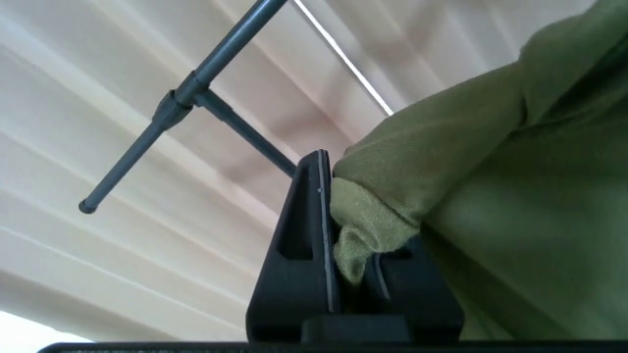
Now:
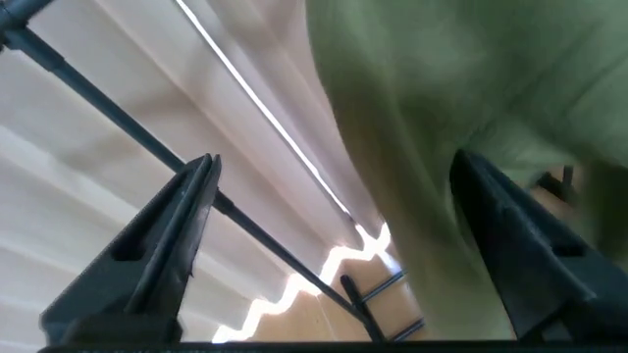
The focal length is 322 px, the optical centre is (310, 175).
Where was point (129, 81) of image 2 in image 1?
[275, 106]
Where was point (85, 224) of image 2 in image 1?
[239, 225]
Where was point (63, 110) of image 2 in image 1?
[226, 134]
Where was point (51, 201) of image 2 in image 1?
[216, 206]
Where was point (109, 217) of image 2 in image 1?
[257, 220]
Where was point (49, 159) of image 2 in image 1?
[216, 173]
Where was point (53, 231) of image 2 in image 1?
[217, 229]
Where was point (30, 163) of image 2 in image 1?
[203, 176]
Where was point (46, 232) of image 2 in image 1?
[212, 229]
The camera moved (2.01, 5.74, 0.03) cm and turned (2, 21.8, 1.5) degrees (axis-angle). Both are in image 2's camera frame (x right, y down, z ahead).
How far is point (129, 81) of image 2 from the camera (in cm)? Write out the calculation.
Match in image 1: (275, 106)
Lens distortion: small
Corrected for the turn = (275, 106) rotated by (-2, -21.8, -1.5) degrees = (138, 113)
Shift in y = 113 - 81 = 32 px
Pixels from centre = 113 - 175 = -62 px
Depth = (focal length * move down - pixels from centre * move ahead) / shift = (322 * 5.74 - (-62) * 0.03) / 32 = (1848.28 - (-1.86)) / 32 = 1850.14 / 32 = 57.8 cm
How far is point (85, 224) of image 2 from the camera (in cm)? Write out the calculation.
Match in image 1: (239, 225)
Lens distortion: small
Corrected for the turn = (239, 225) rotated by (-2, -21.8, -1.5) degrees = (92, 251)
Shift in y = 251 - 224 = 27 px
Pixels from centre = 251 - 175 = 76 px
Depth = (focal length * move down - pixels from centre * move ahead) / shift = (322 * 5.74 - 76 * 0.03) / 27 = (1848.28 - 2.28) / 27 = 1846 / 27 = 68.4 cm
